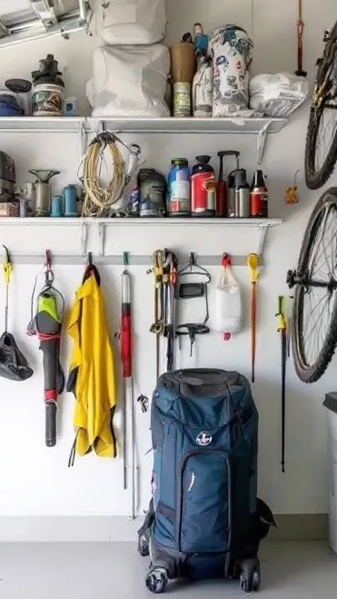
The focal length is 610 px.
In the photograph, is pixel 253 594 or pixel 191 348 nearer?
pixel 253 594

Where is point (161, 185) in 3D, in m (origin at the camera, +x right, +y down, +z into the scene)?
(-0.04, -0.56, 3.01)

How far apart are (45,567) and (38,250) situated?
61.2 inches

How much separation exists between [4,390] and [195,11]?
2232 mm

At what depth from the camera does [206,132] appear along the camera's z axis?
3193 millimetres

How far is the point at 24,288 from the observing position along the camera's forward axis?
126 inches

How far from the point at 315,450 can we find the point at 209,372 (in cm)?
75

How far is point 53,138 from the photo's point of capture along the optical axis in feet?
10.4

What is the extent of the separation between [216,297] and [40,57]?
1557 millimetres

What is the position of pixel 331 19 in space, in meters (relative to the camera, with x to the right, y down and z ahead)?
(0.86, -1.48, 3.25)

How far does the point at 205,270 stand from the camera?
3.23m

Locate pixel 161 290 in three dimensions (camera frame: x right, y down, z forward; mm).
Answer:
(-38, -46, 3189)

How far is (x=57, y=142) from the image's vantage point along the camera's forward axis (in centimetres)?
318

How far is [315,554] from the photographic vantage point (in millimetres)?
3097

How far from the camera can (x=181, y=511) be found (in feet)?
8.78

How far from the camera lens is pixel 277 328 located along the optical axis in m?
3.25

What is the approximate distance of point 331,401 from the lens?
303cm

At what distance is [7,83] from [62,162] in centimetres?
47

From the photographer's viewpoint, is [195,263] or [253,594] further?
[195,263]

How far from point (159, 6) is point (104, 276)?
4.43ft
